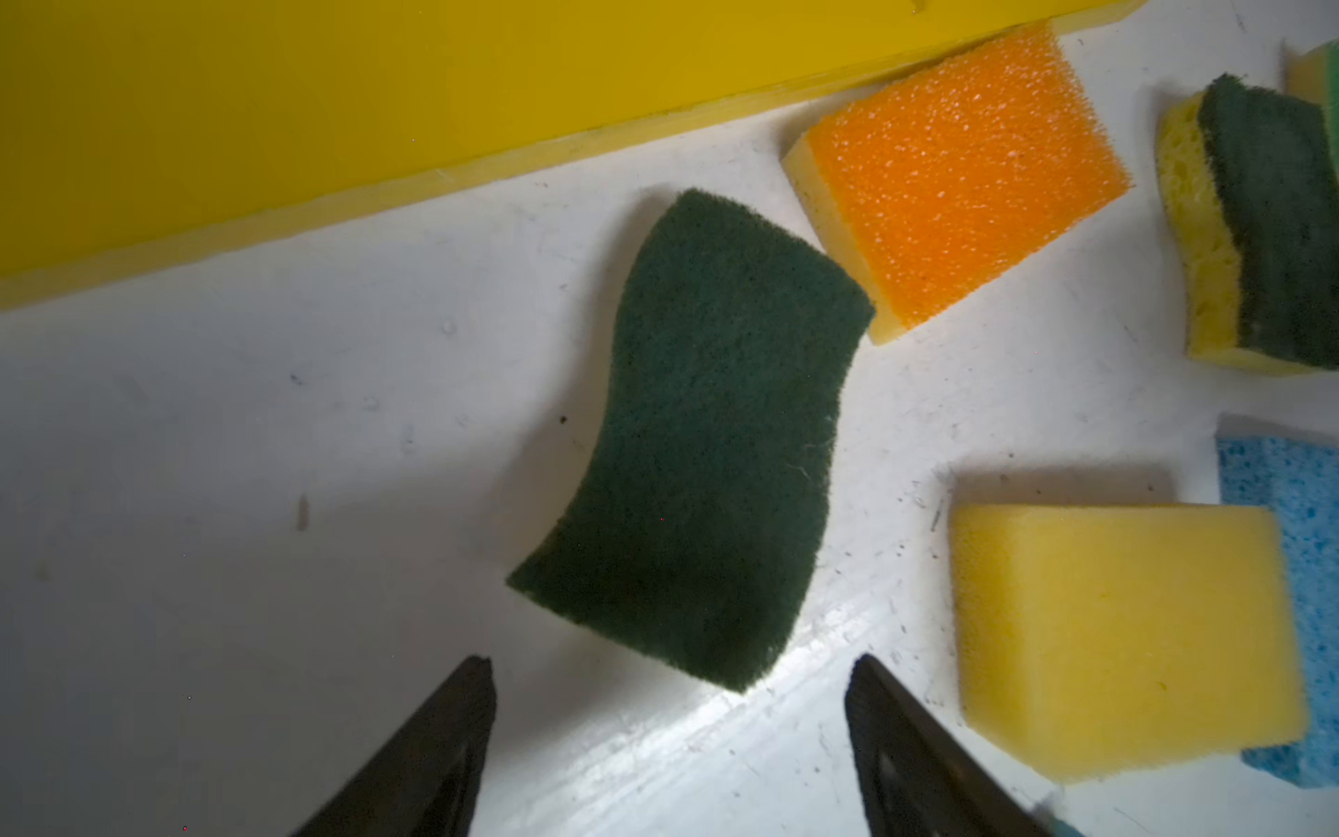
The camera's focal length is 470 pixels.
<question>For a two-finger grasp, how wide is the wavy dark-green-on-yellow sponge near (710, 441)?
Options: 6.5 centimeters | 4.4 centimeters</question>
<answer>6.5 centimeters</answer>
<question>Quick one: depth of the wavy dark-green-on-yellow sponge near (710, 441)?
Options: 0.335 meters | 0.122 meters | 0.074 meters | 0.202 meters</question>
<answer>0.122 meters</answer>
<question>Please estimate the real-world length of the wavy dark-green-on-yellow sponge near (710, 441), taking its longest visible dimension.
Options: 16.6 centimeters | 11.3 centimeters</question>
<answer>11.3 centimeters</answer>
